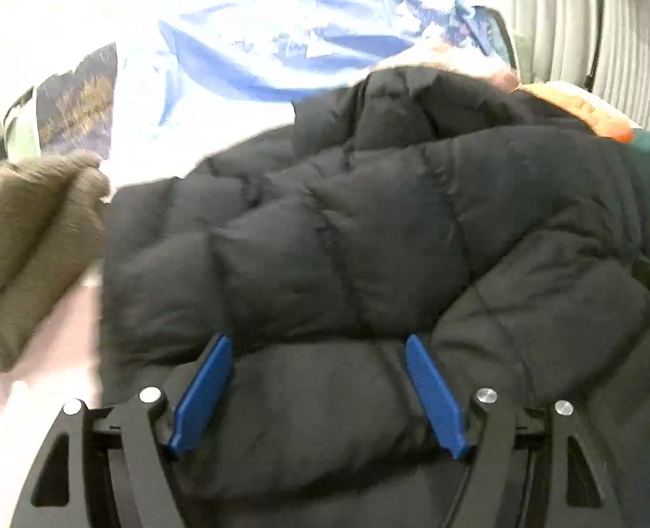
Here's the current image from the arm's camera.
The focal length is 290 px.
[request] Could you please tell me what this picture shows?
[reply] A gripper with two blue-padded fingers is positioned over a black quilted garment, with other fabrics and items around it.
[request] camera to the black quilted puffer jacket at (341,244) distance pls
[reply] about 13.5 centimeters
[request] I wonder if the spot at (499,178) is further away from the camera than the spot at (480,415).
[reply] yes
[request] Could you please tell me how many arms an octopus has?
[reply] An octopus has eight arms.
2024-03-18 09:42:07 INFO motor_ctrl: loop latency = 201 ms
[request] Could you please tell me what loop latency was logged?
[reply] The logged loop latency was 201 ms.
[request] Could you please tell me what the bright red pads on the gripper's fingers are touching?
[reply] The pads on the gripper's fingers are actually blue, not red, and they are in front of black quilted fabric.
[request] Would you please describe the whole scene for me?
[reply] A puffy black quilted garment fills most of the view, with a gripper's two fingers reaching in from the bottom. Brown fabric lies to the left, and blue, white and orange items are behind it. A pale ribbed surface is visible at the top right.
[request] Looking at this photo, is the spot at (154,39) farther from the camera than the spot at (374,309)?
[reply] yes
